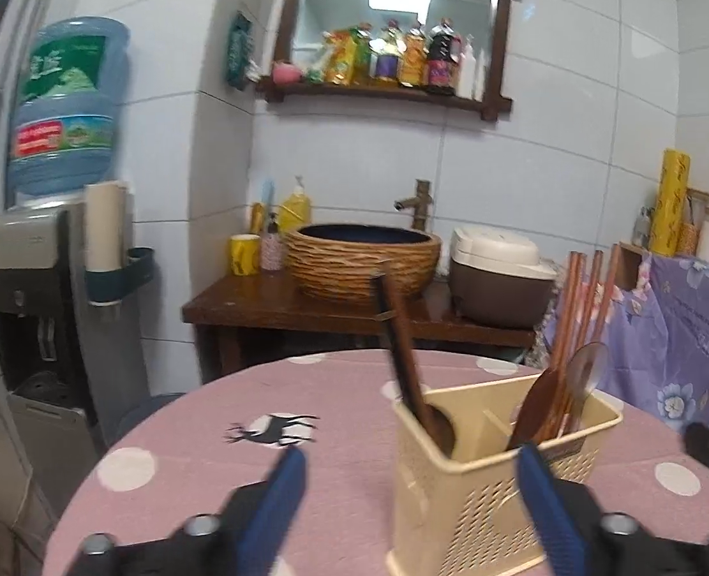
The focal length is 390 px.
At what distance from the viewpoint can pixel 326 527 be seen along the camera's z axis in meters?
0.291

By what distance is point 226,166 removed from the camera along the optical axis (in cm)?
100.6

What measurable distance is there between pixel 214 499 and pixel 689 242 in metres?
1.361

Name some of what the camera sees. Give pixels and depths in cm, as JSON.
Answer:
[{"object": "cream utensil caddy", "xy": [494, 493], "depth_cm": 18.2}]

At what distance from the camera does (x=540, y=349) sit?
0.785m

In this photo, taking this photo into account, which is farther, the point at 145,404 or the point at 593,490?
the point at 145,404

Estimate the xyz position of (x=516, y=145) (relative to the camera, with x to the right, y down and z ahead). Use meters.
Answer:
(0.495, -0.474, 1.119)

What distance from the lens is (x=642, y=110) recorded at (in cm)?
102.4

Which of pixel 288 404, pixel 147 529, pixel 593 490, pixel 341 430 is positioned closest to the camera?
pixel 147 529

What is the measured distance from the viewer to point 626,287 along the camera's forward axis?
3.699 feet

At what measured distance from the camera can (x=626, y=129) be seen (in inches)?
41.50

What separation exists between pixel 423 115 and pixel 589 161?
580 millimetres

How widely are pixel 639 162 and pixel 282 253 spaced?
1.256 meters

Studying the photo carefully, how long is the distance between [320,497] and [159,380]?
800 millimetres

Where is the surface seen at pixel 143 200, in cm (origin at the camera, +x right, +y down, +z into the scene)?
(-50.4, -22.1, 82.3)

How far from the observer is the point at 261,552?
0.074m

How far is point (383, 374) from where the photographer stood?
56.7cm

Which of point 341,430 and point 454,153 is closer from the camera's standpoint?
point 341,430
